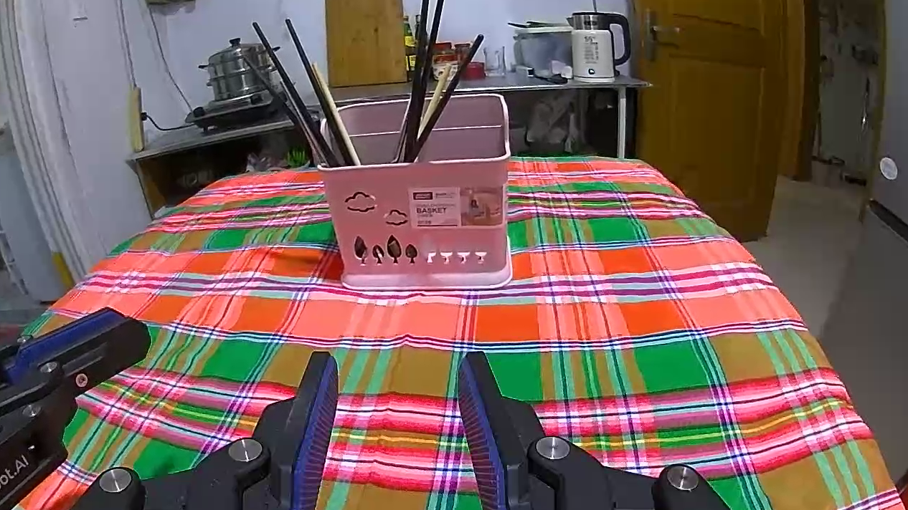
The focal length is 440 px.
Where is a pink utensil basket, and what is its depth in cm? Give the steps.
Pixel: (423, 225)
Edges: (327, 196), (506, 190)
Apparent size = √((506 − 327)² + (196 − 190)²) = 179 px
Actual size ≈ 13.8 cm
Depth = focal length × actual size ÷ apparent size = 440 × 13.8 ÷ 179 = 33.9 cm
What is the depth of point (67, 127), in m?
1.08
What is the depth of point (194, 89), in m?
1.75
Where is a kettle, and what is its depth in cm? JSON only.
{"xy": [594, 47], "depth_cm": 119.9}
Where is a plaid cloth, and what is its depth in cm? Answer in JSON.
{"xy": [654, 348], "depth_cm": 25.3}
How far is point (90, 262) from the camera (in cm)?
127.4
